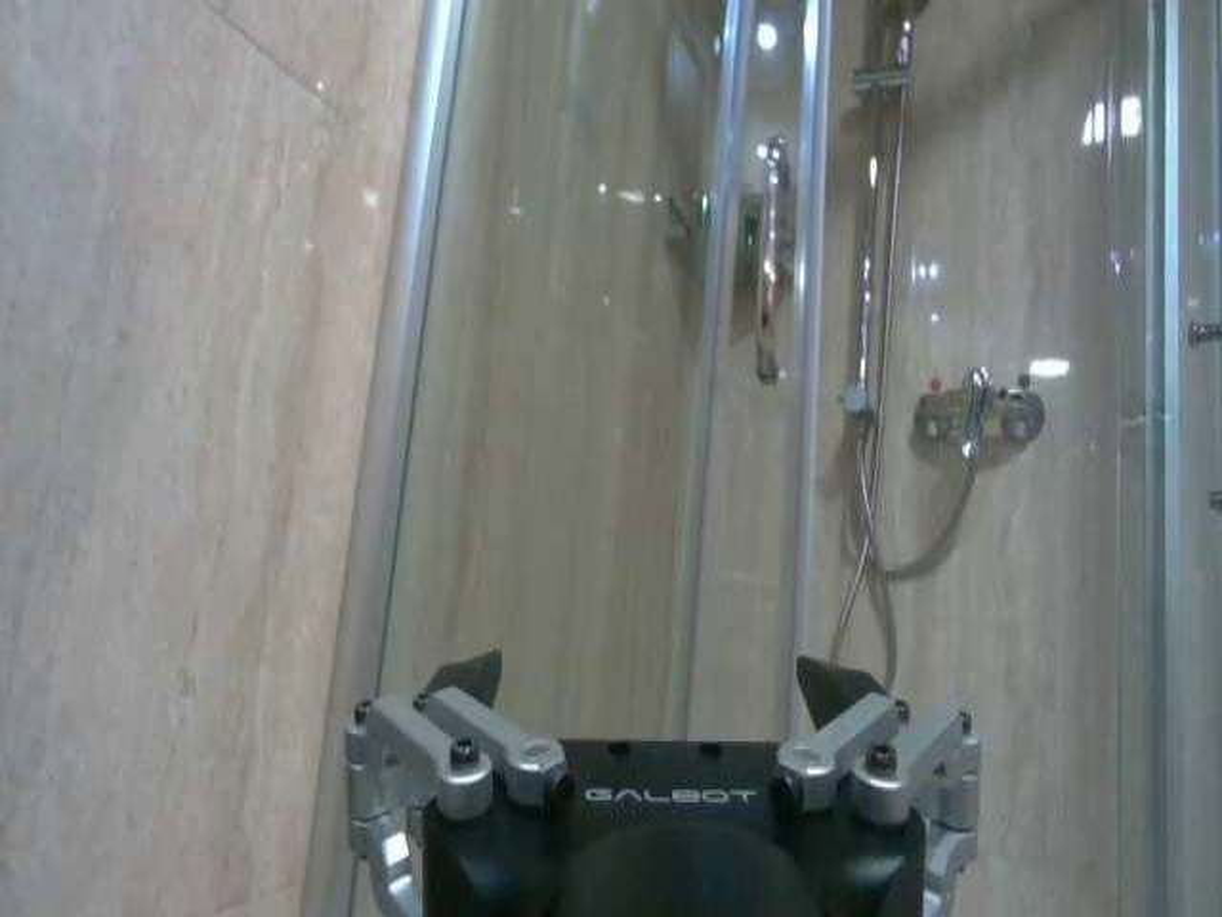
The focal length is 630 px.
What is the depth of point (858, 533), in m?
1.159
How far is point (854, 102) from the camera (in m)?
1.247
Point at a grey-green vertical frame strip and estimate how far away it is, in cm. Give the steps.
Location: (401, 329)
Opposite edges: (360, 455), (406, 460)
Size in the image = √((406 - 360)² + (460 - 455)²) = 46 px
Actual size ≈ 4.7 cm
Depth = focal length · actual size / size in the image = 630 · 4.7 / 46 = 64.4 cm
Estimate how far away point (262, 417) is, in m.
0.587
